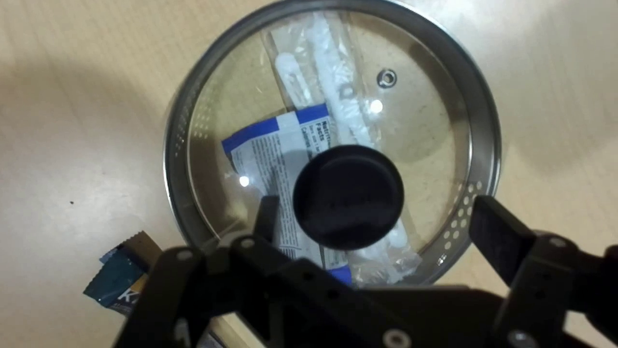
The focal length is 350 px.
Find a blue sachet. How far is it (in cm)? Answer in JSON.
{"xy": [265, 154], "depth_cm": 22.4}
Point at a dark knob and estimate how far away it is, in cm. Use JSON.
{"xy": [347, 198], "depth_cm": 16.9}
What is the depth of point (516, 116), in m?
0.248
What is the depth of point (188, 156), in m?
0.239
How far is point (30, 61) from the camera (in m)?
0.222
